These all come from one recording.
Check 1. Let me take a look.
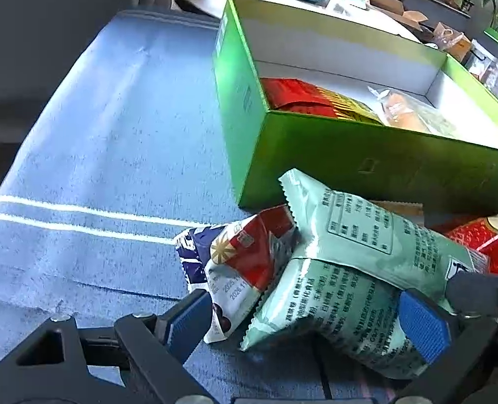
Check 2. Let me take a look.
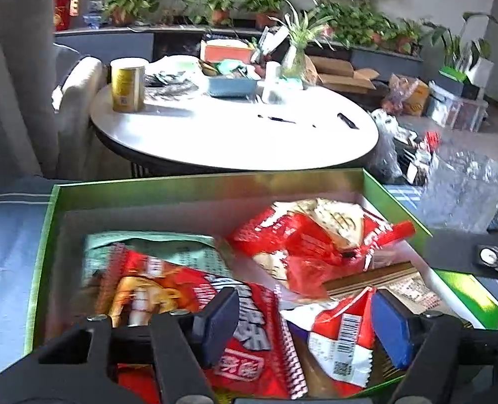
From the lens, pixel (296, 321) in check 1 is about 0.13 m away.
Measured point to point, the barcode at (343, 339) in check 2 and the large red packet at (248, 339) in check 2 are 0.05 m apart.
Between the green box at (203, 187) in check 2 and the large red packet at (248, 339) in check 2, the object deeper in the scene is the green box.
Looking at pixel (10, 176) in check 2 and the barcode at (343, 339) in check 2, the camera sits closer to the barcode at (343, 339) in check 2.
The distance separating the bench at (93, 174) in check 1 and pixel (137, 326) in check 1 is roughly 0.14 m.
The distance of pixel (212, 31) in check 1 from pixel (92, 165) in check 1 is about 0.25 m.
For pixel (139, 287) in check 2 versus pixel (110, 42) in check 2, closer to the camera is pixel (139, 287) in check 2.
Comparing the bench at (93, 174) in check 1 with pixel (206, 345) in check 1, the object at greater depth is the bench at (93, 174) in check 1.
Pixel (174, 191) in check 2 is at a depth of 0.29 m.
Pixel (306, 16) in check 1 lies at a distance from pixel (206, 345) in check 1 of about 0.31 m.
